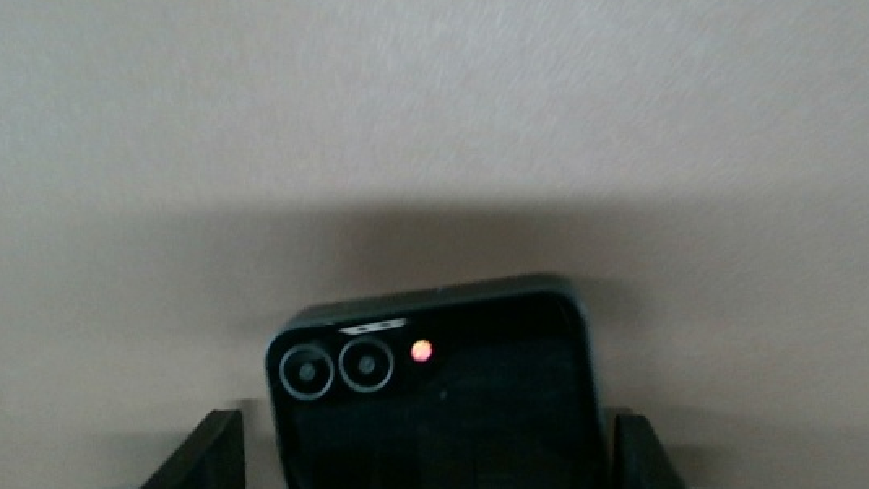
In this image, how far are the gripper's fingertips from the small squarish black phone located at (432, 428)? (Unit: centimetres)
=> Approx. 3.3cm
